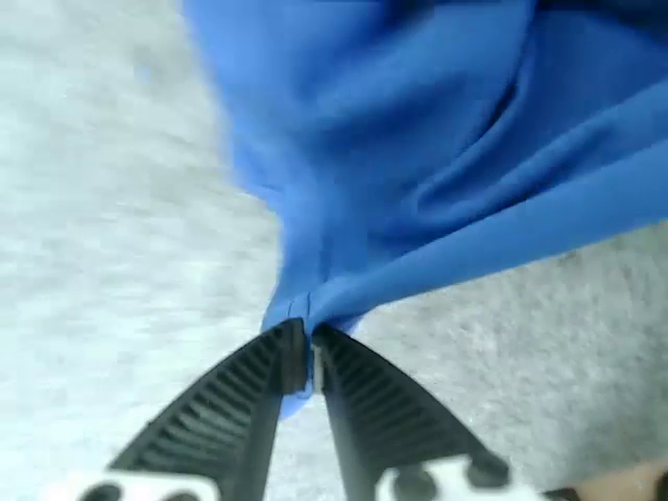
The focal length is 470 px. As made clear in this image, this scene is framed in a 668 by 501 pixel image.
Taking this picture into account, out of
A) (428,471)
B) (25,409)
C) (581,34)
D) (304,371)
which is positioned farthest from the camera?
(25,409)

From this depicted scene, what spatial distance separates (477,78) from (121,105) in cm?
13.4

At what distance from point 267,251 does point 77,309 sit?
96mm

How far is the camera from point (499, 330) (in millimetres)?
201

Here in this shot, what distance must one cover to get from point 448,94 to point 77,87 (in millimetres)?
142

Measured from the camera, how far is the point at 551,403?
0.207m

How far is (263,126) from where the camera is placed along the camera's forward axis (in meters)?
0.173

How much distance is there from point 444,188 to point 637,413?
0.135 m

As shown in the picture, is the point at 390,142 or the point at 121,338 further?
the point at 121,338

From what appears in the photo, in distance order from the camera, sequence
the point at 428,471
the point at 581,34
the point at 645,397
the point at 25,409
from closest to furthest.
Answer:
1. the point at 428,471
2. the point at 581,34
3. the point at 645,397
4. the point at 25,409

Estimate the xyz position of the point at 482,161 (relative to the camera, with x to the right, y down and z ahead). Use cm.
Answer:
(5.4, -3.3, 17.1)

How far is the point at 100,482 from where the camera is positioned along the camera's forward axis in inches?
2.84

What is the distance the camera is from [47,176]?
0.652ft

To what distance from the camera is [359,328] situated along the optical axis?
208mm

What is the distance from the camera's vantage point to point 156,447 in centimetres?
8.5

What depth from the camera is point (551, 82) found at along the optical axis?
0.163 metres

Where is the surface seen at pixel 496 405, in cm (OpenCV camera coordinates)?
(7.3, 6.8, 20.9)

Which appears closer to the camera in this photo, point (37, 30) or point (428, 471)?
point (428, 471)

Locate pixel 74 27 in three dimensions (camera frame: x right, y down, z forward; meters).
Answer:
(-0.097, -0.084, 0.178)

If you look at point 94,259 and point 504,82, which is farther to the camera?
point 94,259

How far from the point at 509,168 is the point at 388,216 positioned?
47 mm

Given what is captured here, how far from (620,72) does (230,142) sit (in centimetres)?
14.1

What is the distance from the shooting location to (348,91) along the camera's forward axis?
0.164m
